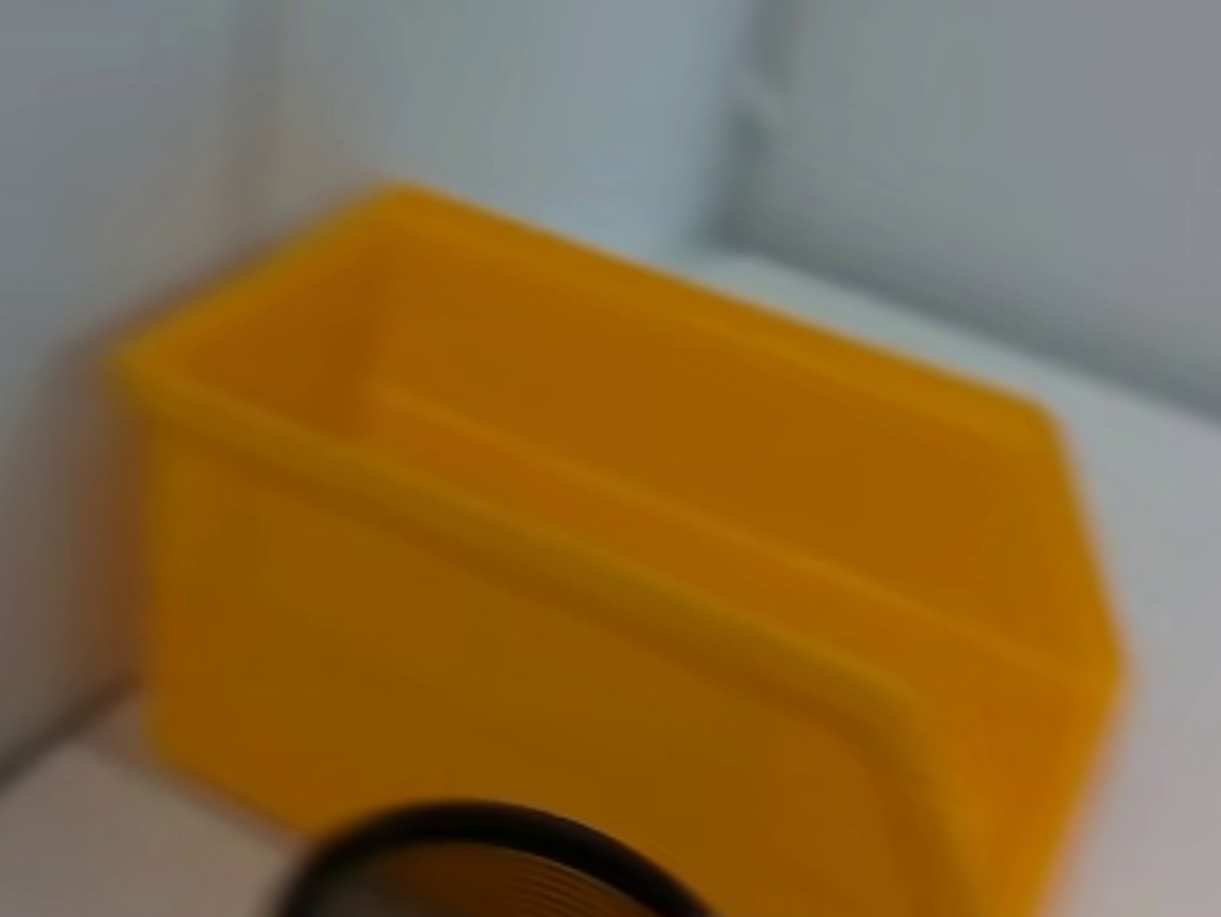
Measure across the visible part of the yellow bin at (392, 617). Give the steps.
Physical size ≈ 22.2 cm
Opposite edges: (151, 438), (1086, 772)
Apparent size = sqrt((1086 - 151)^2 + (772 - 438)^2) = 993 px
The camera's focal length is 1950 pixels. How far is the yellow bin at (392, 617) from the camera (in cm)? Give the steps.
Depth = focal length * physical size / apparent size = 1950 * 22.2 / 993 = 43.6 cm
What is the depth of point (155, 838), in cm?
47.5
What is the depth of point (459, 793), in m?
0.439
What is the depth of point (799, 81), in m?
0.805
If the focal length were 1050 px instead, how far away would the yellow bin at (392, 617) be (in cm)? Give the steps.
Depth = focal length * physical size / apparent size = 1050 * 22.2 / 993 = 23.5 cm
